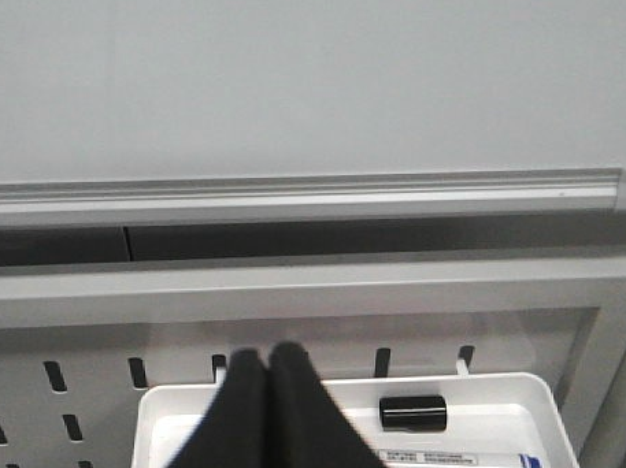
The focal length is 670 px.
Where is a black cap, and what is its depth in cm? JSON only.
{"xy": [414, 413], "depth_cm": 33.0}
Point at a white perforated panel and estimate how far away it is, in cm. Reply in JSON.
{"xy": [22, 434], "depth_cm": 35.5}
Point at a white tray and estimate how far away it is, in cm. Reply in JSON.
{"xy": [543, 400], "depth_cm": 32.3}
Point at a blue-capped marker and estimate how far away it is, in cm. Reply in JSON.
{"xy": [467, 464], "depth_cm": 30.5}
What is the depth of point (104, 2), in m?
0.209
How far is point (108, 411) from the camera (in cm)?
34.6
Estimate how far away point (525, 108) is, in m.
0.238
